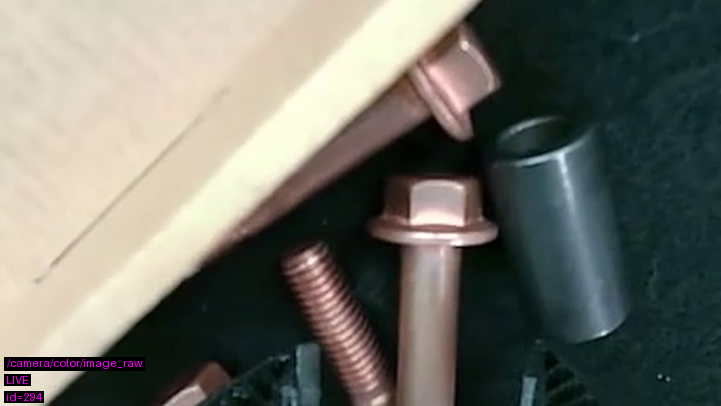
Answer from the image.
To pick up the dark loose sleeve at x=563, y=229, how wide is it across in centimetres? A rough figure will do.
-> 2 cm
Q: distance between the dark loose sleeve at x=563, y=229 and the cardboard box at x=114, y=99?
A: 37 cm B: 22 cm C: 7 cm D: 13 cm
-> C
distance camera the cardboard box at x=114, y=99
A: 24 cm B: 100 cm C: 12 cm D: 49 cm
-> C
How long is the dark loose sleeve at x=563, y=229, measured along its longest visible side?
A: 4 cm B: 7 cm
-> A
